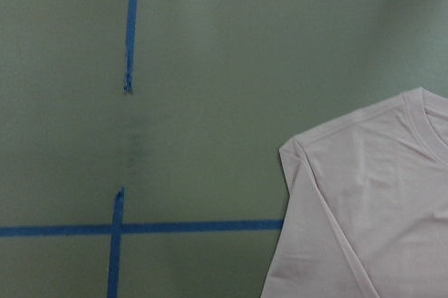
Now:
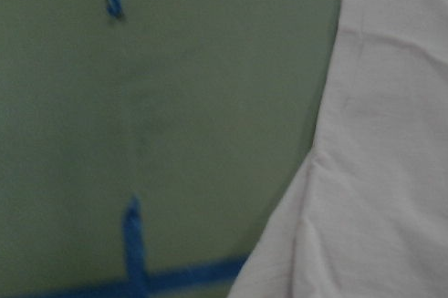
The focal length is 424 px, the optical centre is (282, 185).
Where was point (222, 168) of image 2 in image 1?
[167, 179]
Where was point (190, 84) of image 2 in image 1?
[159, 133]
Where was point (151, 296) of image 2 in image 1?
[122, 235]
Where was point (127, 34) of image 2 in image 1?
[132, 101]
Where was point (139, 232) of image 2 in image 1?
[121, 204]
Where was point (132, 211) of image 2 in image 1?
[120, 193]
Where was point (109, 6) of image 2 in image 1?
[125, 85]
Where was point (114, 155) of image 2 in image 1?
[115, 164]
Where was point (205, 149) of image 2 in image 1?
[161, 168]
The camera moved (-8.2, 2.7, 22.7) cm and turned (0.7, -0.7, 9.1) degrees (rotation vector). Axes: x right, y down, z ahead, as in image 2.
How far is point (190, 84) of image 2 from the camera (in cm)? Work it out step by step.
Same point in image 1: (159, 133)
Lens distortion: small
Without the rotation = (159, 133) rotated by (-0.7, 0.7, -9.1) degrees = (158, 158)
Parallax in y = 158 − 84 = 74 px
Pixels from centre = 158 − 185 = -27 px
Depth = (focal length × move down − pixels from centre × move ahead) / parallax = (424 × 2.7 − (-27) × 22.7) / 74 = (1144.8 − (-612.9)) / 74 = 1757.7 / 74 = 23.8 cm
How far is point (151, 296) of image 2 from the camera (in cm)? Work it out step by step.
Same point in image 1: (122, 235)
Lens distortion: small
Without the rotation = (122, 235) rotated by (-0.7, 0.7, -9.1) degrees = (138, 264)
Parallax in y = 264 − 296 = -32 px
Pixels from centre = 264 − 185 = 79 px
Depth = (focal length × move down − pixels from centre × move ahead) / parallax = (424 × 2.7 − 79 × 22.7) / (-32) = (1144.8 − 1793.3) / (-32) = -648.5 / (-32) = 20.3 cm
